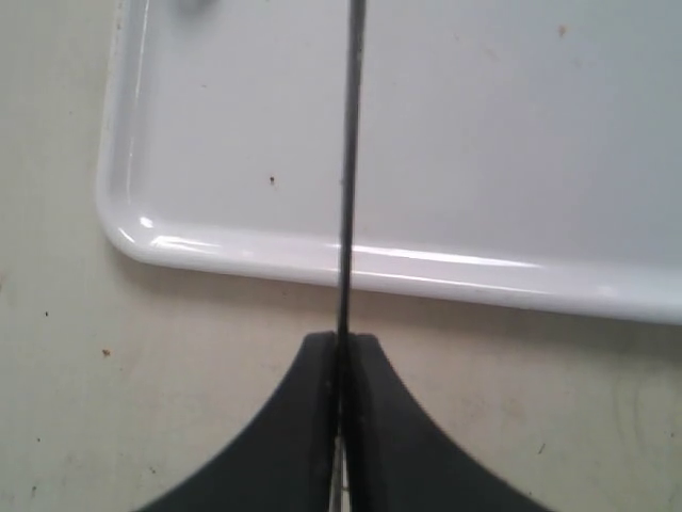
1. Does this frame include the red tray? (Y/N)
N
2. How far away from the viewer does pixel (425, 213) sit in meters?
approximately 0.206m
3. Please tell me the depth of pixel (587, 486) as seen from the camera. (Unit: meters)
approximately 0.190m
